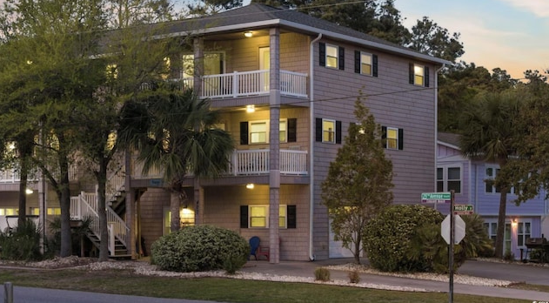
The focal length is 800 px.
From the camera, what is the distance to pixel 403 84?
3711 cm

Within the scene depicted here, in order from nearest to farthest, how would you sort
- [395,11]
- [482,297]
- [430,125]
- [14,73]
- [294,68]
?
[482,297]
[14,73]
[294,68]
[430,125]
[395,11]

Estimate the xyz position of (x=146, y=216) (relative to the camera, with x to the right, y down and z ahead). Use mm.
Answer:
(-5795, 2937, 36083)

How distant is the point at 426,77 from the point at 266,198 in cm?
1109

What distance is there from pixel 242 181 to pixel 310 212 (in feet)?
10.3

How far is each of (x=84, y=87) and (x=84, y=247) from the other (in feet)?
28.7

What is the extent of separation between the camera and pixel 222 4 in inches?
2456

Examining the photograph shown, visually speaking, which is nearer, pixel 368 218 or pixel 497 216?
pixel 368 218

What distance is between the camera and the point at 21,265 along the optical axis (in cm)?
3004

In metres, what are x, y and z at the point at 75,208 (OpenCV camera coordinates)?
(-8.57, 2.45, 34.23)

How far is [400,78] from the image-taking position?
1457 inches

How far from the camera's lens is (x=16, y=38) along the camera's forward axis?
93.5 feet

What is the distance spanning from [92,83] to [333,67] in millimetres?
10615

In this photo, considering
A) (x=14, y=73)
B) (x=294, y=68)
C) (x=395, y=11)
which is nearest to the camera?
(x=14, y=73)

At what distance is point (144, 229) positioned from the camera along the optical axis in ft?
118

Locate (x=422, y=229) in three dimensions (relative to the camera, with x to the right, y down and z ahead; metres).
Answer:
(4.78, 2.52, 25.77)

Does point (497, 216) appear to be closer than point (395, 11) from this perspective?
Yes

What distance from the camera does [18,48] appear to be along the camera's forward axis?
27.9 m

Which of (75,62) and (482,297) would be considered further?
(75,62)

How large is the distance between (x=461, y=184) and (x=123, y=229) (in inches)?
689

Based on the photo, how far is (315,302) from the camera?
18968 millimetres

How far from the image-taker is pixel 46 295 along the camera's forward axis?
21.1 metres

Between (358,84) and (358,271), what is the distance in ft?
33.8
